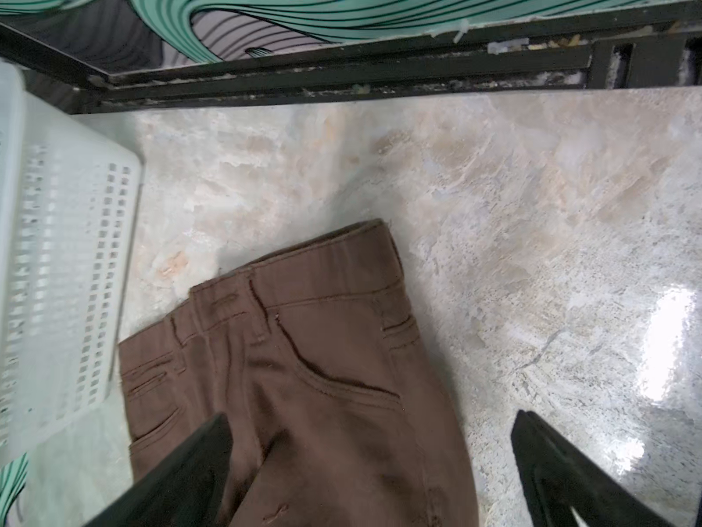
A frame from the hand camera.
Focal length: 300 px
the trousers at column 302, row 388 range from camera: 0.223 m
the point at column 618, row 418 camera range: 0.139 m
camera range to the point at column 124, row 158: 0.317 m
depth of the point at column 224, row 170: 0.279 m
the point at column 38, row 382 observed depth: 0.298 m
